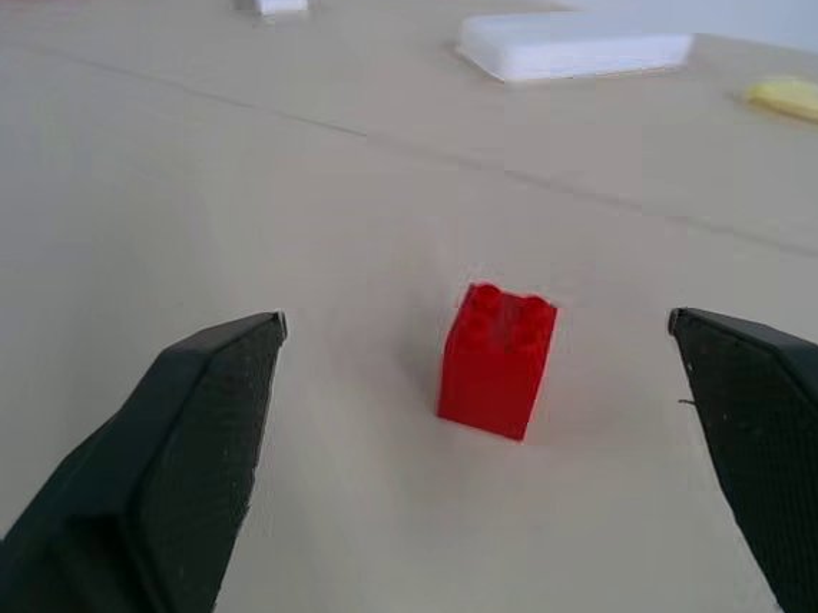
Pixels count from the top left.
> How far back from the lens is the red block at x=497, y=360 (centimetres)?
Around 16.2 centimetres.
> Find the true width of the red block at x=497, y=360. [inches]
Around 1.2 inches.
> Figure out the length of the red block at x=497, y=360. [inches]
Around 1.7 inches.
